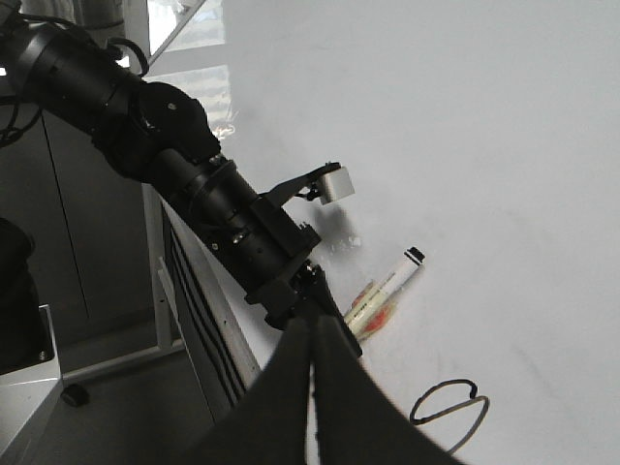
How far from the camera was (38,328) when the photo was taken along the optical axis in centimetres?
52.3

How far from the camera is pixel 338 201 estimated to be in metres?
0.45

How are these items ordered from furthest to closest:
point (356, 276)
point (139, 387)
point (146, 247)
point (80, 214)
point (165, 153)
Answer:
point (139, 387), point (146, 247), point (80, 214), point (356, 276), point (165, 153)

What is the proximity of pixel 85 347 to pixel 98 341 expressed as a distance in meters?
0.04

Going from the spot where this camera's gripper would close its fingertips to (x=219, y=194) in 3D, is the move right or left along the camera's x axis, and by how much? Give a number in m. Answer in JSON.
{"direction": "left", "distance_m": 0.068}

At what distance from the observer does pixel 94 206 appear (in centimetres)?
111.3

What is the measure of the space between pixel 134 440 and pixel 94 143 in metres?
1.10

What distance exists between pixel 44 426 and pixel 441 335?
0.44 m

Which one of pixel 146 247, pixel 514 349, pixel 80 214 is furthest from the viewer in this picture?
pixel 146 247

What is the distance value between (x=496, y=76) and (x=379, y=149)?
11.4 centimetres

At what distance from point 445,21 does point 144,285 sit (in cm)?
111.2

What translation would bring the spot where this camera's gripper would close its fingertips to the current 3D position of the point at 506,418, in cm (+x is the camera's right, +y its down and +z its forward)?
(12.1, 9.2, 18.5)

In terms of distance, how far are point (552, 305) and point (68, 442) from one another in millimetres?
1273

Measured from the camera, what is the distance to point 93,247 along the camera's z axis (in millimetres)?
1191

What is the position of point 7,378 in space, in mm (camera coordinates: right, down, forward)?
(-321, 163, 500)

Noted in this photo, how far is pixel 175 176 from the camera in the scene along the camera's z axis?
1.126 ft

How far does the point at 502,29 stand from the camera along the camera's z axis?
392 mm

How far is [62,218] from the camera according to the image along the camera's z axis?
1.12 metres

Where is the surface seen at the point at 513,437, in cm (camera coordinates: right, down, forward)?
(12.4, 13.3, 29.6)

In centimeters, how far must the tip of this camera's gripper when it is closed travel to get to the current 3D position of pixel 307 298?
23.9

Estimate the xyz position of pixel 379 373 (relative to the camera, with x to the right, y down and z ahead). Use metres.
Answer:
(0.050, 0.115, 0.362)

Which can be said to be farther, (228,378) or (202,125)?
(228,378)

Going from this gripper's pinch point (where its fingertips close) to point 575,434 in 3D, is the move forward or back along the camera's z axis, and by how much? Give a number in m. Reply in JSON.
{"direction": "forward", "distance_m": 0.161}

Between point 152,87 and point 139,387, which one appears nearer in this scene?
point 152,87

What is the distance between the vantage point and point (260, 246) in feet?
1.12

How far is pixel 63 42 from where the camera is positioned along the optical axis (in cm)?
31.5

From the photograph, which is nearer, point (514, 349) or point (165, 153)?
point (514, 349)
